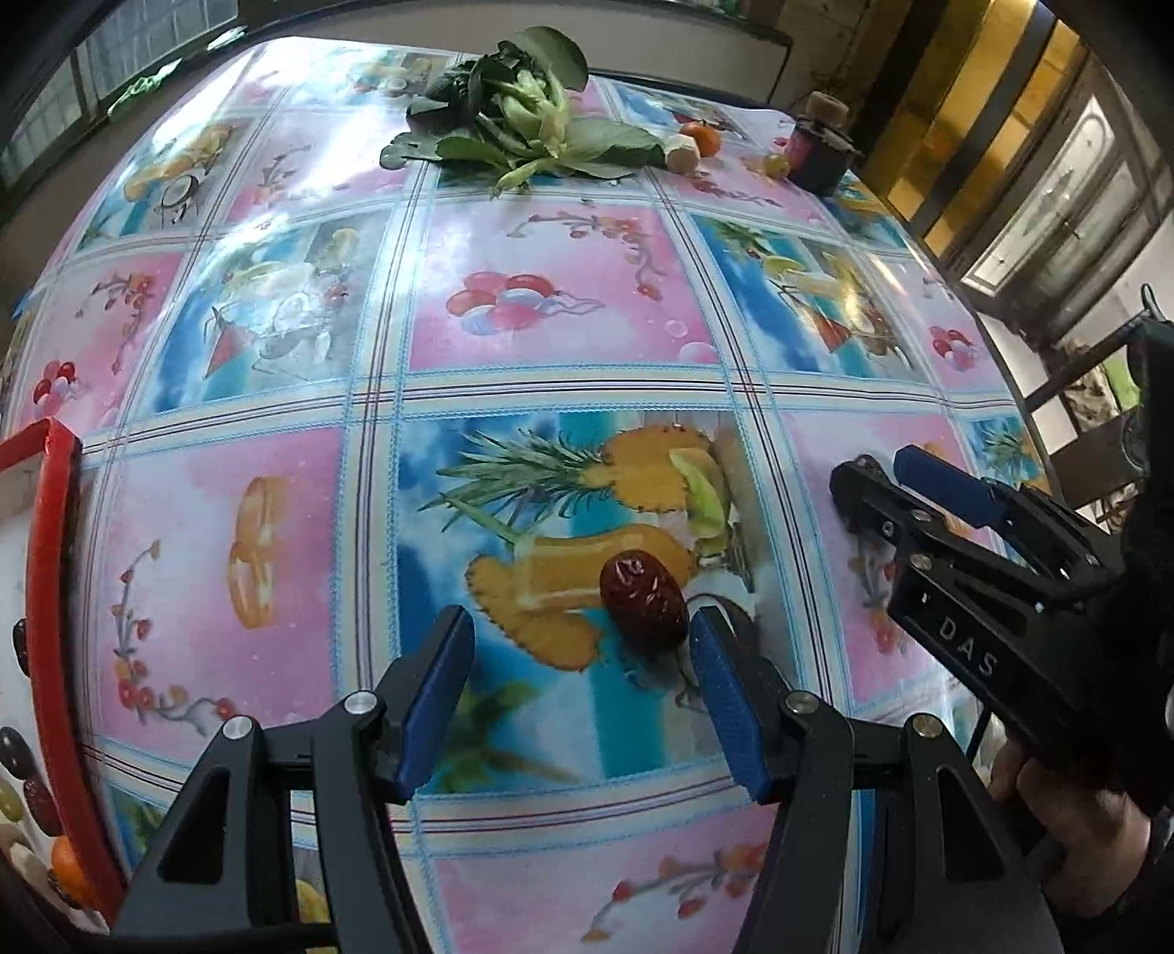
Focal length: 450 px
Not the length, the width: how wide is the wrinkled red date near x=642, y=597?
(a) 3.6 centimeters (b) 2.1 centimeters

b

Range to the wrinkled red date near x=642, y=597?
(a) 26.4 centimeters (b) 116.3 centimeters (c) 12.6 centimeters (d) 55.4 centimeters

c

